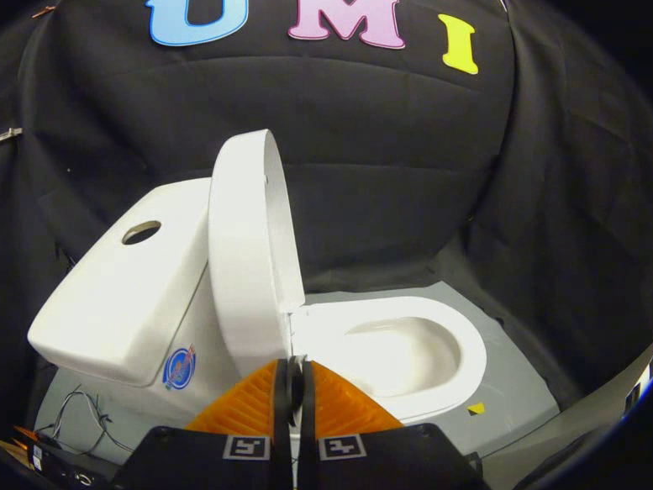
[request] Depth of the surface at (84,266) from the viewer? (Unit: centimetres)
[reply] About 20.3 cm.
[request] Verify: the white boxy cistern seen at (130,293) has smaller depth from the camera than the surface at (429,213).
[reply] Yep.
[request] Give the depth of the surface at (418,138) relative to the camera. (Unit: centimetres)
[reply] About 83.8 cm.
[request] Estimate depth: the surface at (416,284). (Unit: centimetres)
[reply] About 130.9 cm.
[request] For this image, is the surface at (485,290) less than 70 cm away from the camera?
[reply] Nope.
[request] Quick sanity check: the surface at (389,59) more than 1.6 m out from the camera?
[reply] Nope.
